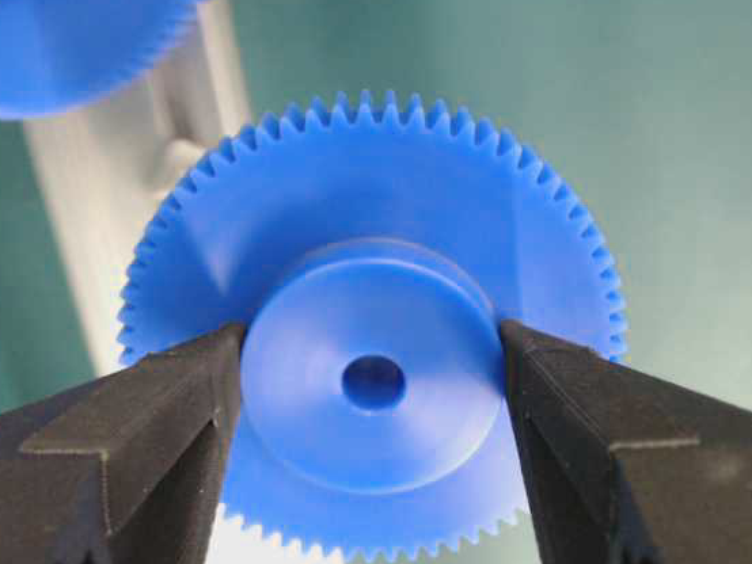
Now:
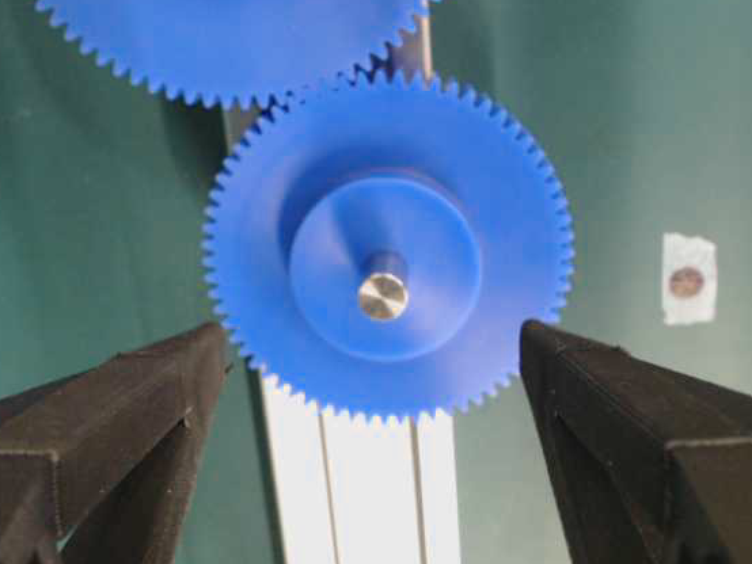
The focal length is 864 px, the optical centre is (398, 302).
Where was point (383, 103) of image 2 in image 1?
moved
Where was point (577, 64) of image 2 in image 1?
[397, 52]
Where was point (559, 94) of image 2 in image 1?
[384, 83]
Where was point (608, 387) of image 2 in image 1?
on the gripper
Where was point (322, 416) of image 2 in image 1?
hidden
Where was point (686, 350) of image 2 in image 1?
hidden
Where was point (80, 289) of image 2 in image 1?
out of view
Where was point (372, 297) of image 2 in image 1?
moved
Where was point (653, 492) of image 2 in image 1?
on the gripper
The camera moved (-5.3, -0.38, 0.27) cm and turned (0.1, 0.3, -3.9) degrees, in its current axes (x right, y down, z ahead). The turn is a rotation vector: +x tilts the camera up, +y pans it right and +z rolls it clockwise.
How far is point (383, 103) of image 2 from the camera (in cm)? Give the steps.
Same point in image 1: it moved, so can't triangulate
Depth: about 19.8 cm
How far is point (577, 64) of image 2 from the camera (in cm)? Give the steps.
Same point in image 1: (397, 52)
Lens distortion: small
Without the rotation = (397, 52) rotated by (-0.1, -0.3, 3.9) degrees = (409, 54)
Disparity in x = 409 - 577 = -168 px
Pixels from centre = 409 - 398 = 11 px
Depth = (focal length * move right - pixels from centre * move ahead) / disparity = (864 * (-5.3) - 11 * 0.27) / (-168) = (-4579.2 - 2.97) / (-168) = -4582.17 / (-168) = 27.3 cm
